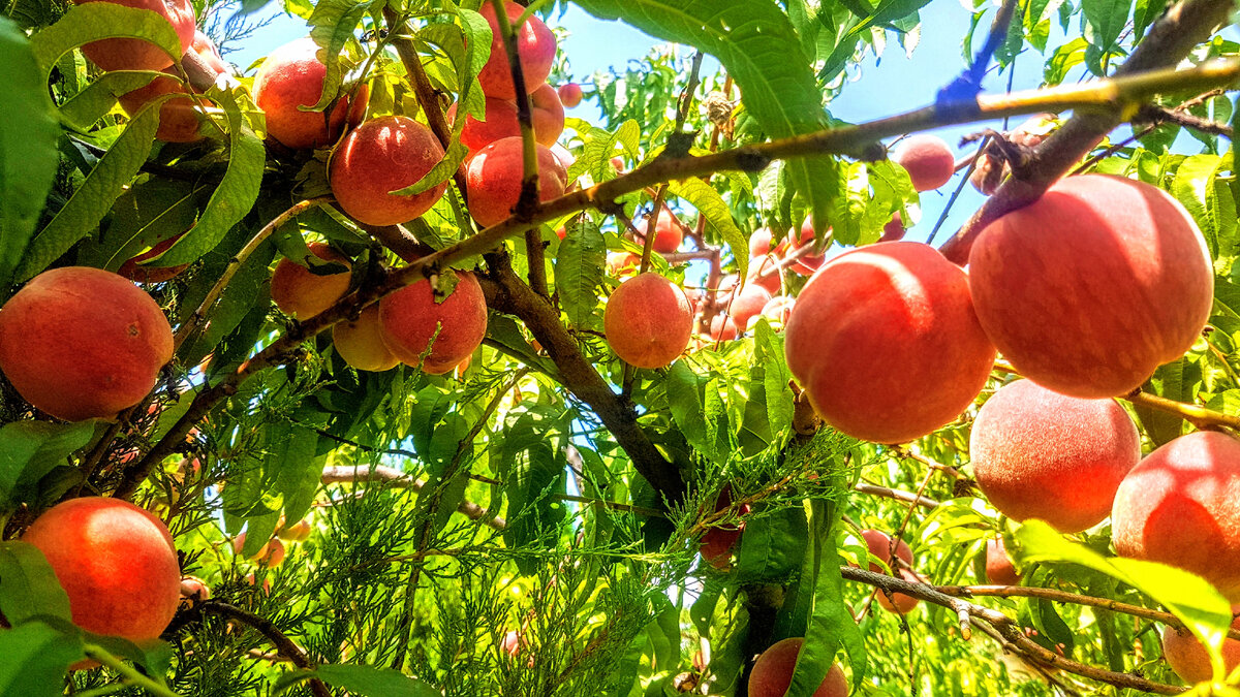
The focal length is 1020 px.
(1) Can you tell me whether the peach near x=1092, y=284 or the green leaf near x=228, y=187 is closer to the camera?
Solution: Of the two, the peach near x=1092, y=284 and the green leaf near x=228, y=187, the one nearest the camera is the peach.
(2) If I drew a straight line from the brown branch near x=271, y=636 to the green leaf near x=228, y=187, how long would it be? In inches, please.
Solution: The distance of the brown branch near x=271, y=636 from the green leaf near x=228, y=187 is about 7.6 inches.
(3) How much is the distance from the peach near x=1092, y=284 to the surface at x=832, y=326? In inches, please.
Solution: Taking depth into account, the peach near x=1092, y=284 and the surface at x=832, y=326 are 3.3 inches apart.
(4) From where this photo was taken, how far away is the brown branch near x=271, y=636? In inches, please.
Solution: The distance between the lens and the brown branch near x=271, y=636 is 17.5 inches.
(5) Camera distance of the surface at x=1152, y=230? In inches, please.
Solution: The distance from the camera to the surface at x=1152, y=230 is 13.0 inches.
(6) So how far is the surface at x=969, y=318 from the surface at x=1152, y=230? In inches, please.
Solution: Measured in 3D, the distance from the surface at x=969, y=318 to the surface at x=1152, y=230 is 2.5 inches.
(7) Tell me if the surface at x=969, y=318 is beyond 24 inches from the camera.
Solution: No.
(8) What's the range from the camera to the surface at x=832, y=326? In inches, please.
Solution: Looking through the camera, the surface at x=832, y=326 is about 14.1 inches away.
